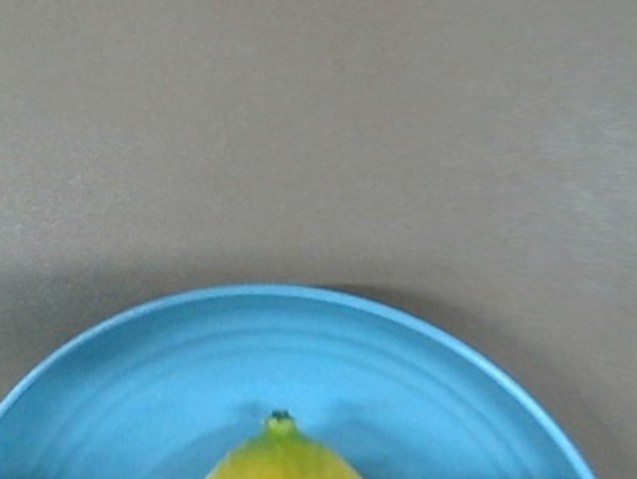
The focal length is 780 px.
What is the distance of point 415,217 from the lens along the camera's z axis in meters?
0.222

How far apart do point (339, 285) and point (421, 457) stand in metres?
0.053

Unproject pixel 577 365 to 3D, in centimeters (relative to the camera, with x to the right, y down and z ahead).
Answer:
(7.3, 3.6, 21.5)

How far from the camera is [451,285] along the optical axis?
220 millimetres

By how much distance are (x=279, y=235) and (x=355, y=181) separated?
2.7 centimetres

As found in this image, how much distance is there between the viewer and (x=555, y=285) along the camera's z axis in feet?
0.709

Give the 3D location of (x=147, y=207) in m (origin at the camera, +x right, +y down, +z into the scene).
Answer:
(-0.051, -0.009, 0.233)

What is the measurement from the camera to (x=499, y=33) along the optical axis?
21.9 centimetres

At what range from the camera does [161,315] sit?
0.203 metres

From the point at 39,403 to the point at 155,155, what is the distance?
0.256ft

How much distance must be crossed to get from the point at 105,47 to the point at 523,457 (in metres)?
0.168

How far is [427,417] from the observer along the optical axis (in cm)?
20.8

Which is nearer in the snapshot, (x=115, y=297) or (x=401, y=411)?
(x=401, y=411)

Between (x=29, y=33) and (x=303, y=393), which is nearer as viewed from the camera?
(x=303, y=393)

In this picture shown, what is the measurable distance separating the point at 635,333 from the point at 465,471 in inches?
2.40

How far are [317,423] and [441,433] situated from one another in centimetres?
3.4

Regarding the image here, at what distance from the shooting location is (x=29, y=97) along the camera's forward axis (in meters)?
0.238

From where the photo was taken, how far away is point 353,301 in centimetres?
19.5

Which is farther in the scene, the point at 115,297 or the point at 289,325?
the point at 115,297

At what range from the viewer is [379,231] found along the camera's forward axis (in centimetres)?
22.3

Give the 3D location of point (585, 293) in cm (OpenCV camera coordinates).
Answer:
(7.5, 1.5, 21.5)
